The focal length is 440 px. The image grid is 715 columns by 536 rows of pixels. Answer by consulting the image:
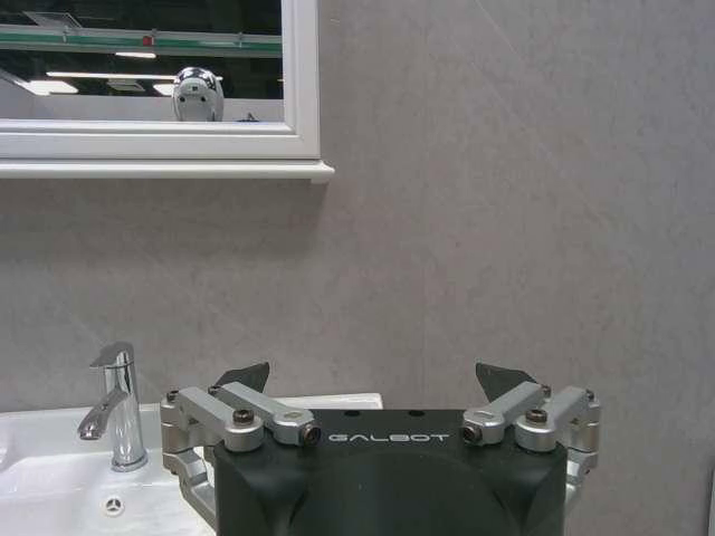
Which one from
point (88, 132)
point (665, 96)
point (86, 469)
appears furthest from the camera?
point (665, 96)

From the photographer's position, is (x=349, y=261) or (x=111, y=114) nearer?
(x=111, y=114)

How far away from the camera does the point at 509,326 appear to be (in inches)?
30.85

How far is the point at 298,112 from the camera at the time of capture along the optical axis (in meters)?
0.591

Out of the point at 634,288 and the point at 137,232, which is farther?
the point at 634,288

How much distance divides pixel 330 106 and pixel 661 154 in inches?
23.63

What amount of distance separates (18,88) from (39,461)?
55.2cm

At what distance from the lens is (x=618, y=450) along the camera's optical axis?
0.840 m

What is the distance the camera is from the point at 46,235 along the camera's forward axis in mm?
674

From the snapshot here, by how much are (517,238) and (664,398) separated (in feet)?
1.458

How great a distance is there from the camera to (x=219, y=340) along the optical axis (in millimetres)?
727

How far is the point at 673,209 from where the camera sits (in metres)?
0.787

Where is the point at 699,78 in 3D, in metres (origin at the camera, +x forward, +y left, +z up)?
(0.760, -0.619, 0.343)

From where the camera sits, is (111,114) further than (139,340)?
No

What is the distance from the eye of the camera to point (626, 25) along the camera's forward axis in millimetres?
735

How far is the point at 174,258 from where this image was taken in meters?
0.702

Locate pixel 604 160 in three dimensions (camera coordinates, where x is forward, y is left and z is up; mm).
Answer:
(763, -451, 198)

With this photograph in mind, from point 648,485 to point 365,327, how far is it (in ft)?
2.183

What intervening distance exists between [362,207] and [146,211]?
346mm

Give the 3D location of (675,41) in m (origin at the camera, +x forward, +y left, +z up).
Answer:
(0.747, -0.565, 0.401)

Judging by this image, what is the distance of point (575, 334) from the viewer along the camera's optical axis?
2.622 ft

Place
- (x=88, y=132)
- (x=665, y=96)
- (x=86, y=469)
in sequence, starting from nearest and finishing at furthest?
(x=88, y=132)
(x=86, y=469)
(x=665, y=96)

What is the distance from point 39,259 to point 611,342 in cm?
100.0
